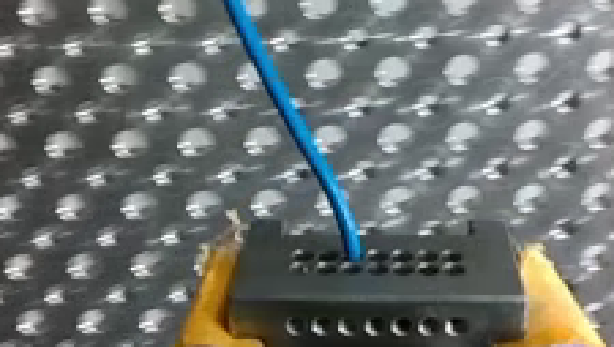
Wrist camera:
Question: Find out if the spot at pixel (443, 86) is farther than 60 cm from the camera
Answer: No

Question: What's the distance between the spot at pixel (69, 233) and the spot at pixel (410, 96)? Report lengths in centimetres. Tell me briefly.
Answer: Roughly 11.5 cm.

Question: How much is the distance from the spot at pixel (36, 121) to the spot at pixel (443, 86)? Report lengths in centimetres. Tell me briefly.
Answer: Looks like 12.1 cm.

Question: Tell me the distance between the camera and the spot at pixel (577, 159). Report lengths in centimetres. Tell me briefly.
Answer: The depth is 23.8 cm.

